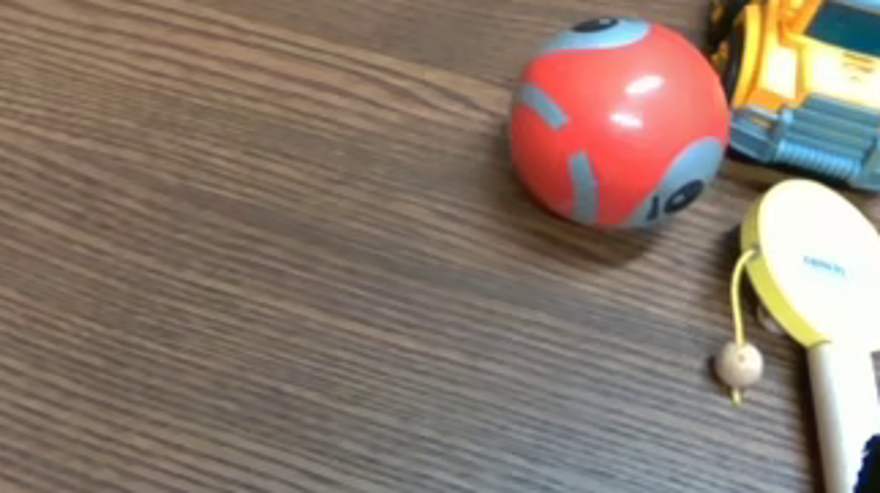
Determine how far the end effector tips are from the truck at pixel (848, 1). Use metres. Tell me briefly.
Answer:
Around 0.196 meters to the truck at pixel (848, 1).
